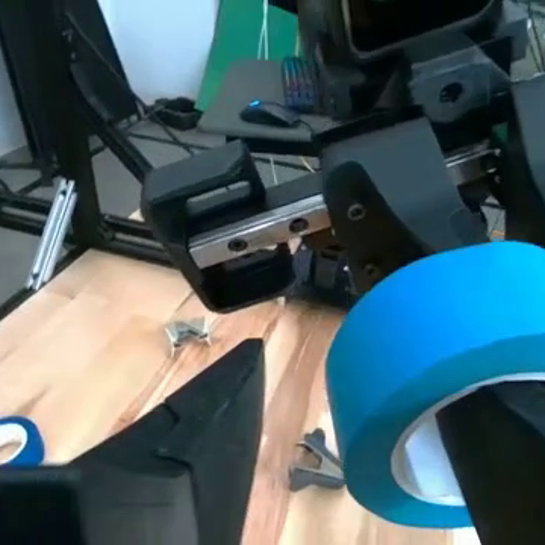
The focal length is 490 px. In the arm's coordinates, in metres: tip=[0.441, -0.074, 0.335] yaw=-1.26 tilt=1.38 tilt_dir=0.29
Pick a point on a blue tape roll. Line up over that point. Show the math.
Blue tape roll: at (485, 317)
Spot straight below the gripper: (354, 354)
Error right in the image: about 0.016 m
Error up in the image: about -0.018 m (measured parallel to the ground, though from here the point appears above the landing spot)
Image right, in the arm's axes = (cos(yaw), sin(yaw)) = (cos(-1.26), sin(-1.26)) = (0.306, -0.952)
Image up, in the arm's axes = (-sin(yaw), cos(yaw)) = (0.952, 0.306)
Move = error right * image right + error up * image up = 0.016 * (0.306, -0.952) + (-0.018) * (0.952, 0.306) = (-0.012, -0.021) m
Goal = tip + move = (0.441, -0.074) + (-0.012, -0.021) = (0.429, -0.095) m
Distance to move = sqrt((-0.012)^2 + (-0.021)^2) = 0.024 m
Lined up before the move (within 0.02 m)? 0.024 >= 0.02, so no
